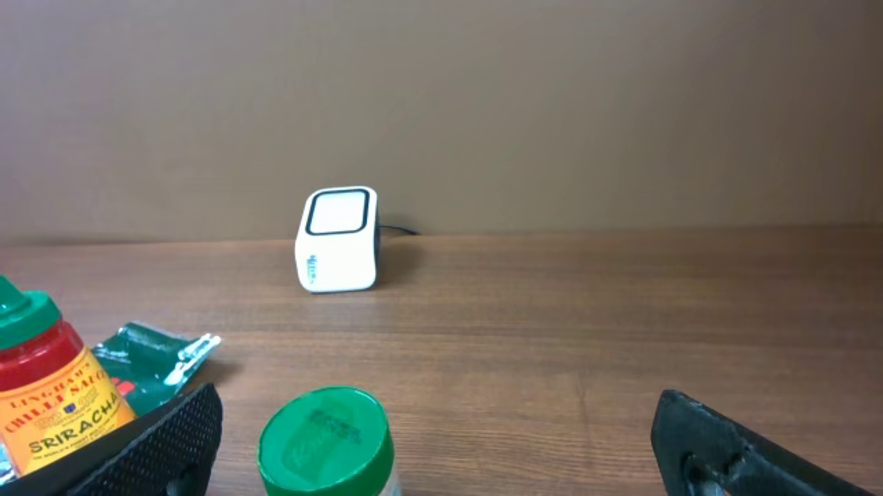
**Question:** If I poke the left side of the bottle seen at (62, 404), as seen in the image, does it move closer to the green ribbed lid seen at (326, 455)?
**Answer:** Yes.

**Question:** Which direction word would mislead someone about where the green ribbed lid is relative to the bottle seen at (62, 404), right or left?
**Answer:** Left.

